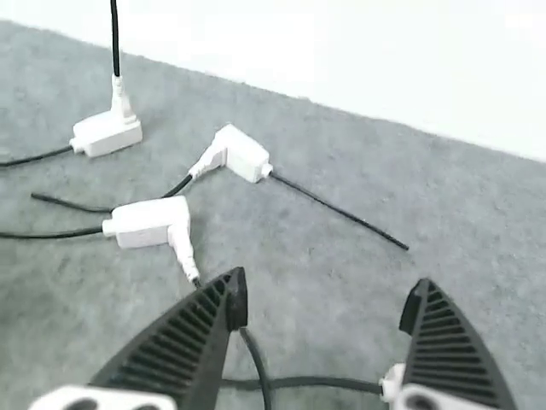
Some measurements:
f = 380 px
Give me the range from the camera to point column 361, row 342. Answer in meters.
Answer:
About 0.243 meters
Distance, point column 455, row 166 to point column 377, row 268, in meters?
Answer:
About 0.161 meters
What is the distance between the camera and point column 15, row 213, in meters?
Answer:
About 0.268 meters
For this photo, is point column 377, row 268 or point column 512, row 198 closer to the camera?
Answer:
Point column 377, row 268
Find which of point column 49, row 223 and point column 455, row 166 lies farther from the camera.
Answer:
Point column 455, row 166
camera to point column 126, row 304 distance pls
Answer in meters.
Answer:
About 0.237 meters
